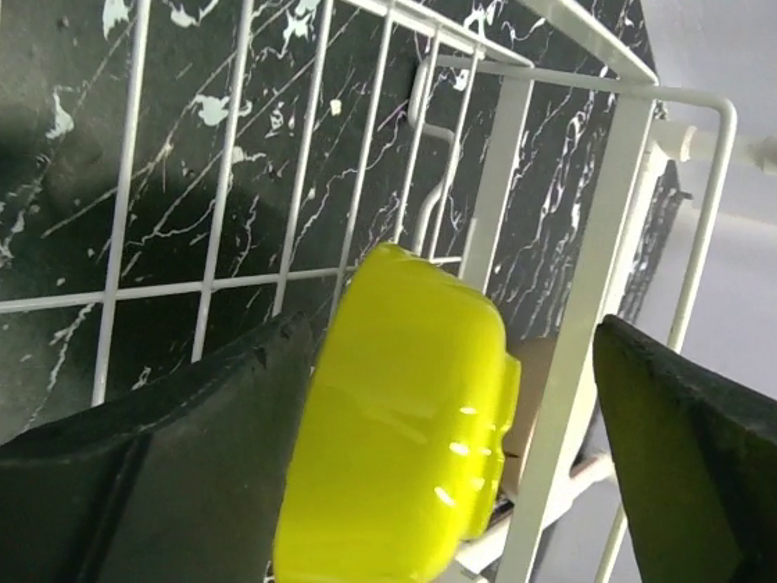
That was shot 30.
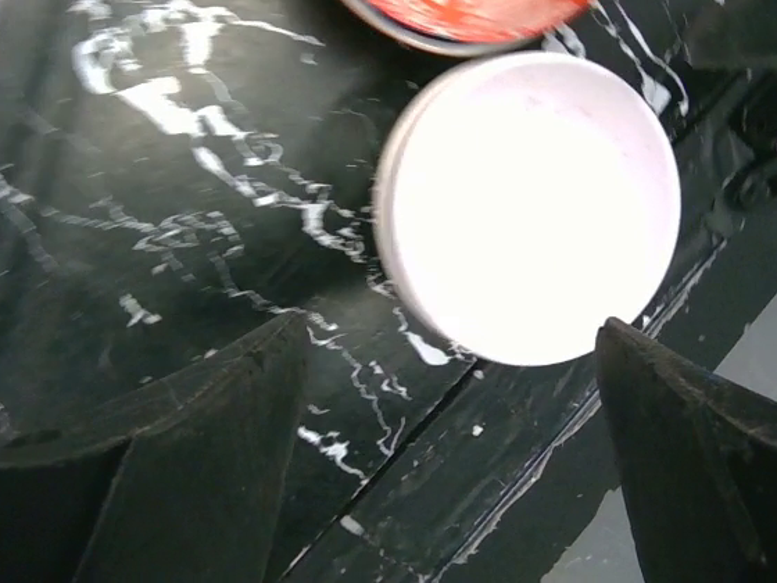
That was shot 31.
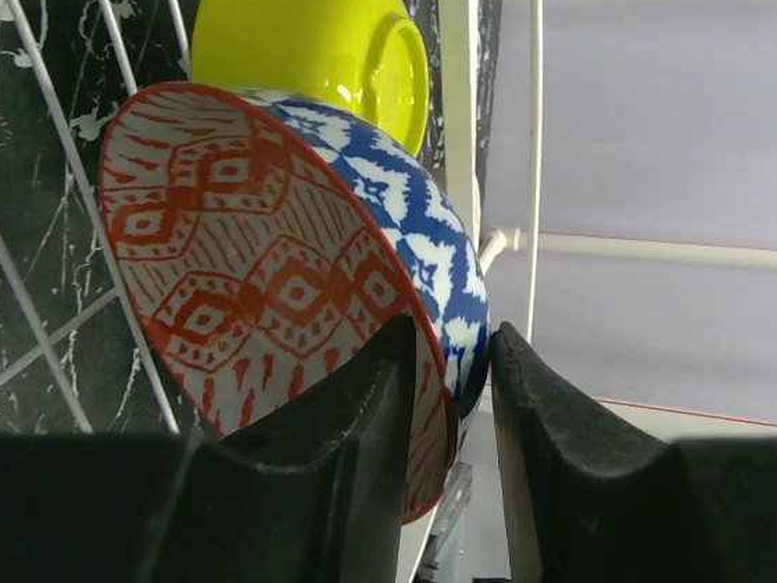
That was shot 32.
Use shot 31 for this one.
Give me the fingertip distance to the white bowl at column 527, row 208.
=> 75 millimeters.
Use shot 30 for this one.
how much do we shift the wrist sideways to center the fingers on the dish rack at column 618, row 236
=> Right: 64 millimeters.
